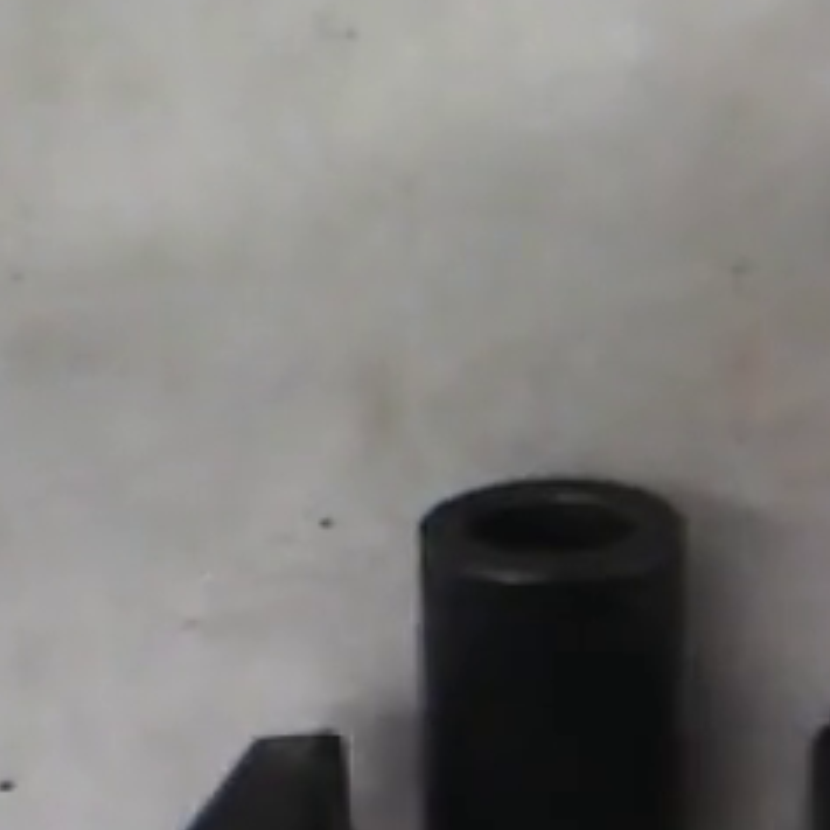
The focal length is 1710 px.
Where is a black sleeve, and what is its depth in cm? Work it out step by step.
Pixel: (551, 747)
Opposite edges: (422, 765), (684, 765)
Size in pixels = 684 - 422 = 262 px
Real size ≈ 1.6 cm
Distance from the camera = focal length · real size / size in pixels = 1710 · 1.6 / 262 = 10.4 cm
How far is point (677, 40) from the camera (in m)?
0.109
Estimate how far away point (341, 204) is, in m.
0.114
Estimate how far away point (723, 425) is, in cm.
11.5
